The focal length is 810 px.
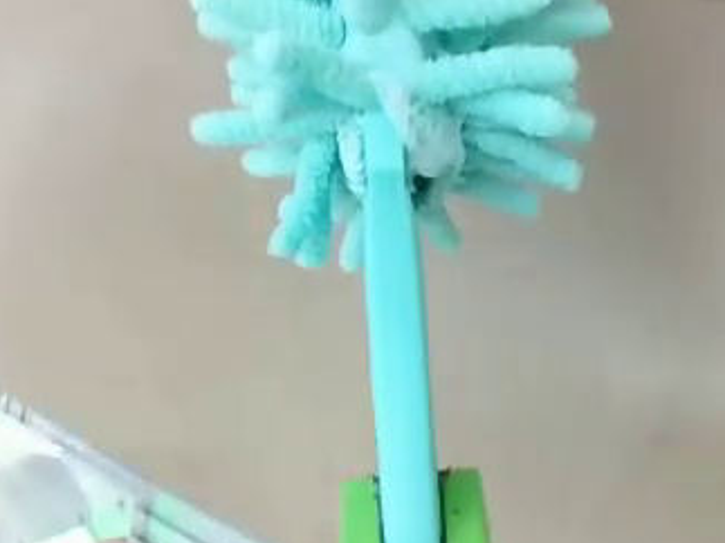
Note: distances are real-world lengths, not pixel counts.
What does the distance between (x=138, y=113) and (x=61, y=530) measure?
0.416 m

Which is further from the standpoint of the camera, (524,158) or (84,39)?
(84,39)

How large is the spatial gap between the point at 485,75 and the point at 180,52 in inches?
17.27

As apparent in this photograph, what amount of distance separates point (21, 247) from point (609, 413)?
0.470 meters

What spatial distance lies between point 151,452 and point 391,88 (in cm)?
45.0

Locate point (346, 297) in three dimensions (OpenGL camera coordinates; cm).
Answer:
(-0.9, -1.5, -47.8)

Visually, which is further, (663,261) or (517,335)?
(517,335)

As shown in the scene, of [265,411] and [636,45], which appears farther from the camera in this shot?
[265,411]

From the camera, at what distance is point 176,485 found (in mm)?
534

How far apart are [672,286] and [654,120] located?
0.087m

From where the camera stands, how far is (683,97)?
1.280 ft

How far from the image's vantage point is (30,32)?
632 millimetres

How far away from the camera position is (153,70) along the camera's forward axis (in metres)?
0.560

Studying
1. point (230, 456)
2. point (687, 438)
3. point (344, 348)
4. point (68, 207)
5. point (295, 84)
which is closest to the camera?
point (295, 84)

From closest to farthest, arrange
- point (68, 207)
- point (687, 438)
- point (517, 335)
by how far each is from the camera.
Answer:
point (687, 438) → point (517, 335) → point (68, 207)

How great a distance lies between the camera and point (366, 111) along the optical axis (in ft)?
0.527

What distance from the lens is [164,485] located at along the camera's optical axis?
539mm

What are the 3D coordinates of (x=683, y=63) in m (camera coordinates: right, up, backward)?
(0.167, 0.109, -0.390)

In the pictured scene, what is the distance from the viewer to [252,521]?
19.82 inches

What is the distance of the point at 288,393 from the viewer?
49.4cm

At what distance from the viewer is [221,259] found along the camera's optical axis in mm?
523

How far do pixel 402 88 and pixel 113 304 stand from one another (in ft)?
1.503

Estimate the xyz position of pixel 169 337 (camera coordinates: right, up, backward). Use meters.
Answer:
(-0.132, -0.045, -0.541)
